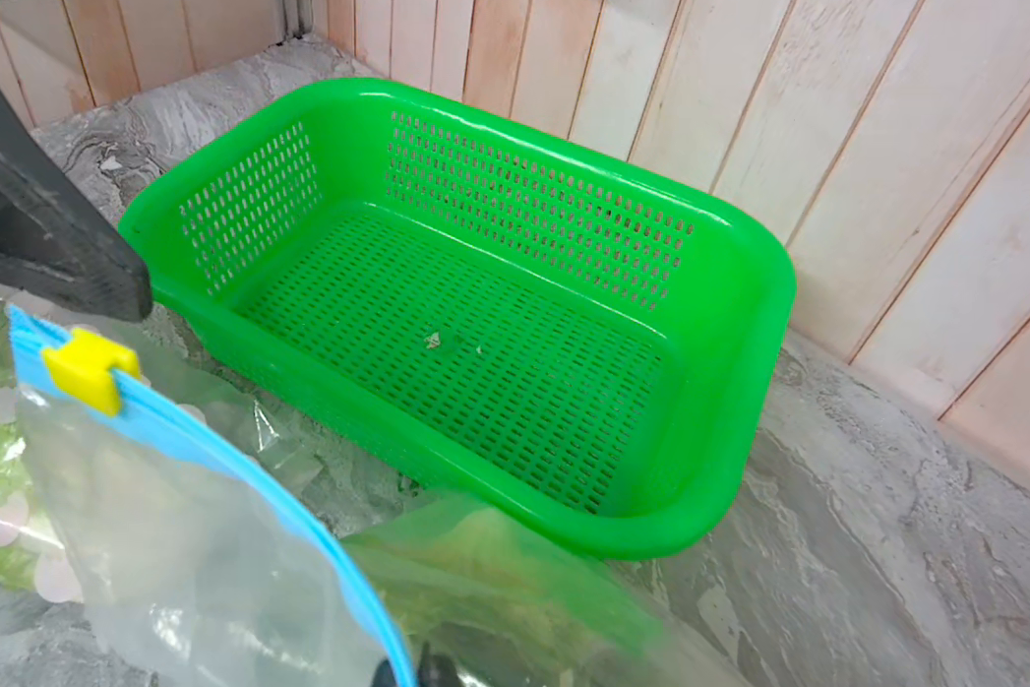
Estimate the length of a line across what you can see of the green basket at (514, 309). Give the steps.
True size ≈ 37.7 cm
Edges: (156, 182), (758, 418)
Apparent size = √((758 - 156)² + (418 - 182)²) = 647 px
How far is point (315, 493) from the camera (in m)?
0.403
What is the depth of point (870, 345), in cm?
49.0
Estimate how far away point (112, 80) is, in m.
0.727
